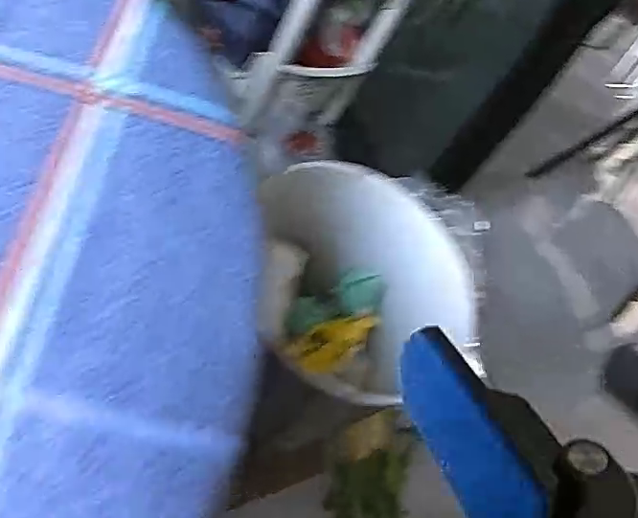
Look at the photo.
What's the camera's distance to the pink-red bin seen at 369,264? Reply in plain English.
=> I can't find the pink-red bin in this picture.
Which would the camera see as farther away: the point at 541,39 or the point at 314,93? Reply in plain English.
=> That would be the point at 314,93.
Please tell me the depth of the point at 32,101 as seen from the camera. Reply in plain English.
=> Roughly 248 millimeters.
Find any bin and give the pixel.
=> 413,222
